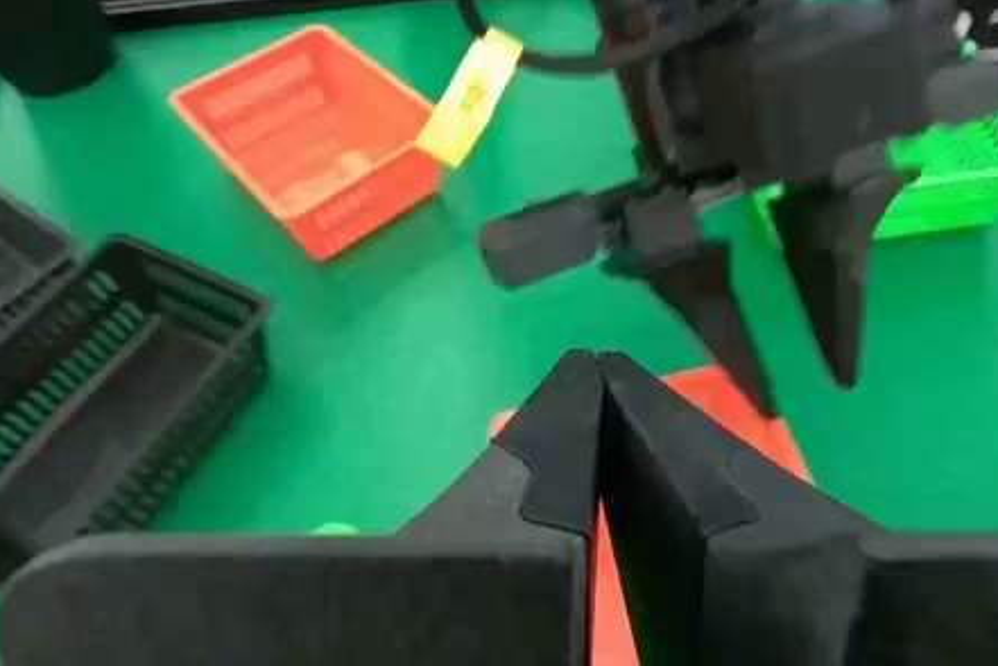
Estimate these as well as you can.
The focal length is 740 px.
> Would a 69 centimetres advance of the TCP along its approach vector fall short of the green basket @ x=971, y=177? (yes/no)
no
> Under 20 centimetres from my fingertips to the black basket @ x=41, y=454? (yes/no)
no
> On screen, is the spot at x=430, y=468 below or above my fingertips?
The spot at x=430, y=468 appears below the fingertips in the frame.
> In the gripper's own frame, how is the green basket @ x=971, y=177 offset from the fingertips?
Move the gripper 22.1 centimetres to the right, 3.1 centimetres down and 27.9 centimetres forward.
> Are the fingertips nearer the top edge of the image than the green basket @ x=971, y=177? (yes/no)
No.
